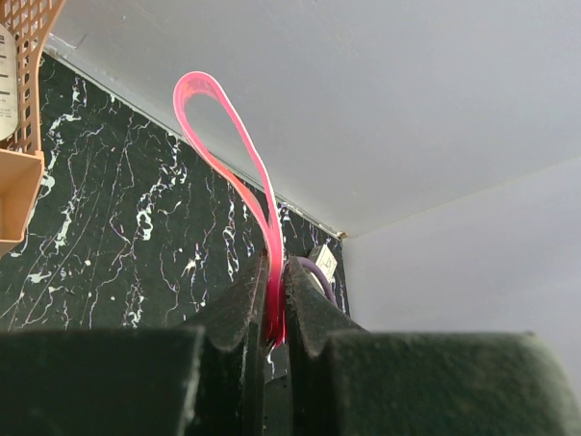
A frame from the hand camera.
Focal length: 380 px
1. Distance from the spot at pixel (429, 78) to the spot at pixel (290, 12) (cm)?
About 24.9 centimetres.
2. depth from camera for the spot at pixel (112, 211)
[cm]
About 46.4 centimetres.
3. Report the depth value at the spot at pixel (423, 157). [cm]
About 75.7 centimetres.
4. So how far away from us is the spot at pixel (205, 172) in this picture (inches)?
About 25.0 inches.
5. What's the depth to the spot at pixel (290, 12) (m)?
About 0.493 metres.
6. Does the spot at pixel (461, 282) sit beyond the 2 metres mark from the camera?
No.
